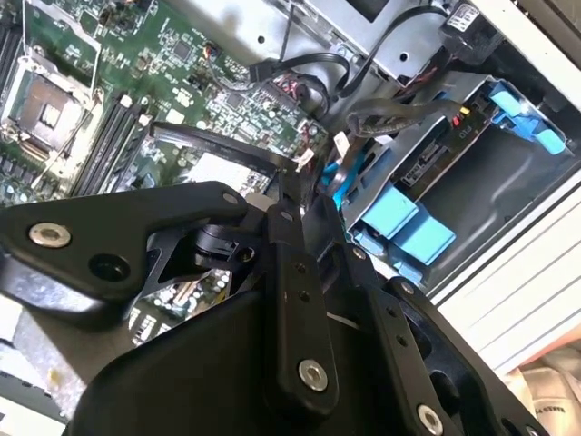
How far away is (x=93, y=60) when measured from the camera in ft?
1.010

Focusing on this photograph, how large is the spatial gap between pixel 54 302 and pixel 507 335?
502 millimetres

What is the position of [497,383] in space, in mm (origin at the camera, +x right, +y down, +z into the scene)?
(52, 41, 88)

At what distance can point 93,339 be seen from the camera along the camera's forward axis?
0.212 ft

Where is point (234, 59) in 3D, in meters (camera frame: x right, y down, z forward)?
(-0.047, -0.134, 0.304)

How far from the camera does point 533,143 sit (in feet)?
0.750

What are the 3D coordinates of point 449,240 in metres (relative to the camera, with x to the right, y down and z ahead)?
(0.096, 0.014, 0.215)

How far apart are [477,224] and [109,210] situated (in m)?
0.218

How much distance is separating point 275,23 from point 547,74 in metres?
0.215

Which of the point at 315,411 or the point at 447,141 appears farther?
the point at 447,141

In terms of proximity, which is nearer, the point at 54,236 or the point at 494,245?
the point at 54,236

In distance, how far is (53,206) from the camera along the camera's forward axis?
0.237 ft

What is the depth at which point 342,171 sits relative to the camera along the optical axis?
23.8 cm

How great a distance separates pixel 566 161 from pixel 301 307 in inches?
7.72

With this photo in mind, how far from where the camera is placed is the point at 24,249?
0.202 feet

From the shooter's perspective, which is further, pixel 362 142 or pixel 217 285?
pixel 217 285

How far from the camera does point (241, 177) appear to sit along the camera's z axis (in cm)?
34.3

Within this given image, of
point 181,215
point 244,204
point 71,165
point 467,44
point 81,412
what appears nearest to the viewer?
point 81,412

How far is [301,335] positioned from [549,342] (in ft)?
1.669

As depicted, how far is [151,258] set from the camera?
89 mm

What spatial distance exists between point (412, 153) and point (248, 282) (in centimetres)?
14.6

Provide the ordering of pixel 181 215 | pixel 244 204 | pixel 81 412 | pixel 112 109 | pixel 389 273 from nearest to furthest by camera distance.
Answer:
pixel 81 412, pixel 181 215, pixel 244 204, pixel 389 273, pixel 112 109

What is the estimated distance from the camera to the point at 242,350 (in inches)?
2.79
